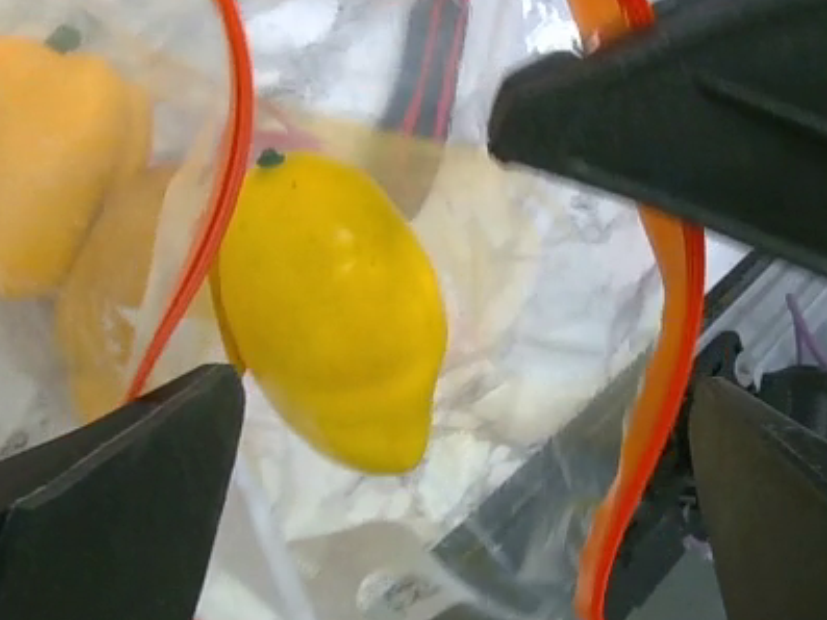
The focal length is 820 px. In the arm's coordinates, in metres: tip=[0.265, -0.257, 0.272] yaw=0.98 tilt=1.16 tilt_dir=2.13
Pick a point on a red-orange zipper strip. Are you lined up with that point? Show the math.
Red-orange zipper strip: pixel (657, 388)
Spot straight below the gripper: (61, 393)
Error right in the picture ≈ 0.053 m
Error up in the picture ≈ 0.002 m
Picture right, in the arm's axes = (cos(yaw), sin(yaw)) = (cos(0.98), sin(0.98)) = (0.557, 0.830)
Picture up, in the arm's axes = (-sin(yaw), cos(yaw)) = (-0.830, 0.557)
Move = error right × picture right + error up × picture up = 0.053 × (0.557, 0.830) + 0.002 × (-0.830, 0.557) = (0.028, 0.045) m
New position = tip + move = (0.265, -0.257) + (0.028, 0.045) = (0.293, -0.212) m
Distance to move = √(0.028² + 0.045²) = 0.053 m
Lined up (within 0.02 m)? 0.053 ≥ 0.02, so no
